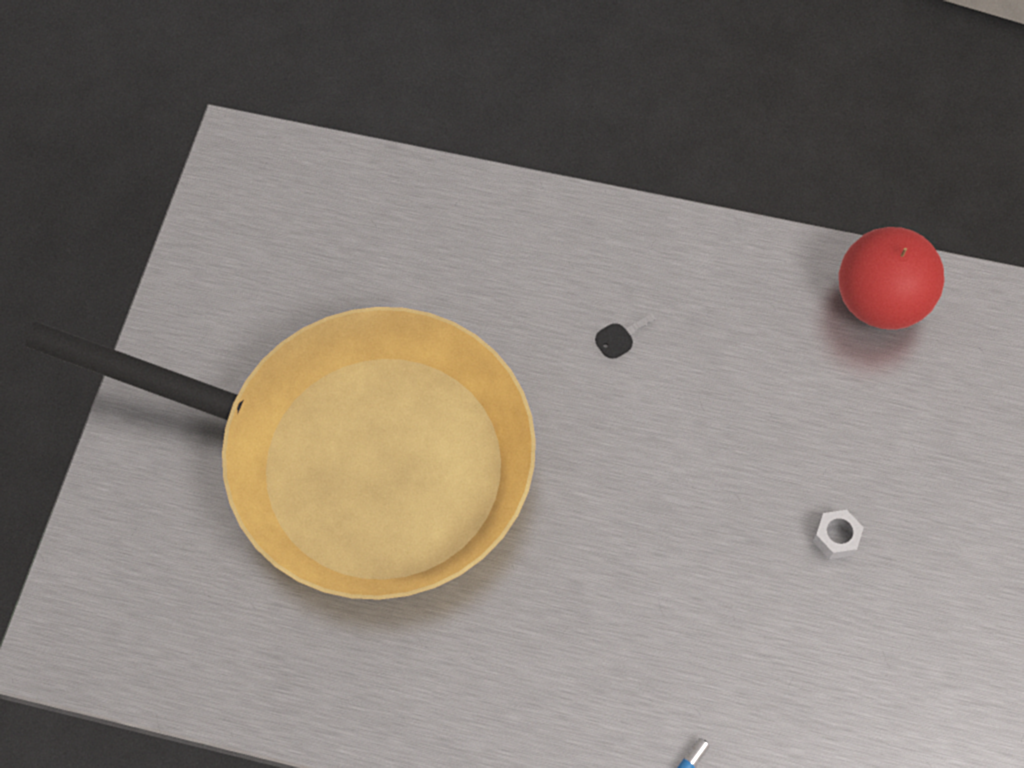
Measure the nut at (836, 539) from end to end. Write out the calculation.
Real size ~ 3.9 cm
Opposite edges: (830, 558), (846, 510)
Size in the image = sqrt((846 - 830)**2 + (558 - 510)**2) = 51 px
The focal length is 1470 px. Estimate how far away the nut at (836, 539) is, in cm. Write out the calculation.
Distance = focal length * real size / size in the image = 1470 * 3.9 / 51 = 112.4 cm
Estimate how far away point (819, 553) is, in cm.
113.3
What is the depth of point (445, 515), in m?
1.143
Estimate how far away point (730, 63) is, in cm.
208.3
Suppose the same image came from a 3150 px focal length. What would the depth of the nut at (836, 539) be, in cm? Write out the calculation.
Distance = focal length * real size / size in the image = 3150 * 3.9 / 51 = 240.9 cm
